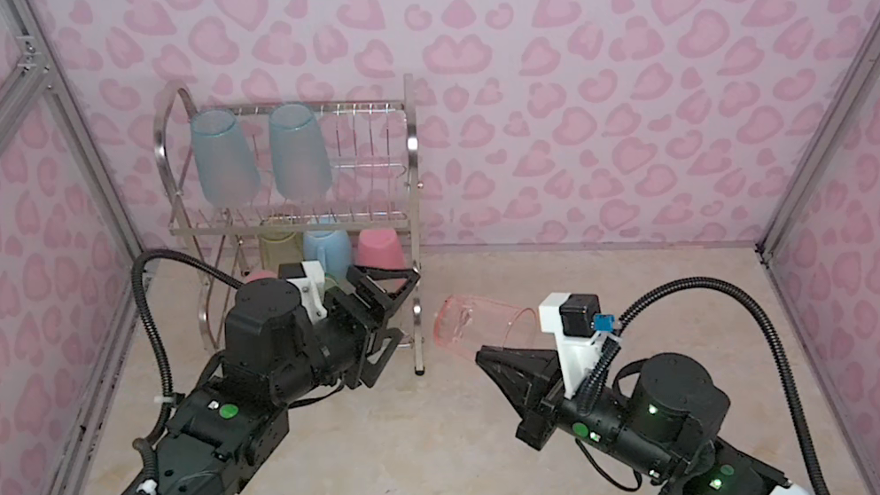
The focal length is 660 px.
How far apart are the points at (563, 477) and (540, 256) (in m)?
0.439
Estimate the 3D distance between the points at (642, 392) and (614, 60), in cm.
63.8
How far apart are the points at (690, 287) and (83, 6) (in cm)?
87.1
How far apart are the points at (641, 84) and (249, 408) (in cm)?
79.1
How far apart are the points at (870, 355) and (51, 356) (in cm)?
125.3
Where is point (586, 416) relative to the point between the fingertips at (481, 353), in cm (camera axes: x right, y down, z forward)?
8.8, 5.2, -7.4
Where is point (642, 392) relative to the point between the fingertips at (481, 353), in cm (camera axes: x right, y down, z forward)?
11.8, 2.2, -13.8
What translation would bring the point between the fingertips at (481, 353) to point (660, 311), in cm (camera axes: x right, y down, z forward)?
14.4, -4.3, -10.8
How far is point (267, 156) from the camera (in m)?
0.881
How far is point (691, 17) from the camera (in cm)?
94.3
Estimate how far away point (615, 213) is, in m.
1.209
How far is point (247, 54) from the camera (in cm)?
97.4
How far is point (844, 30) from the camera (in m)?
0.952
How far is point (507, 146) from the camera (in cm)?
110.3
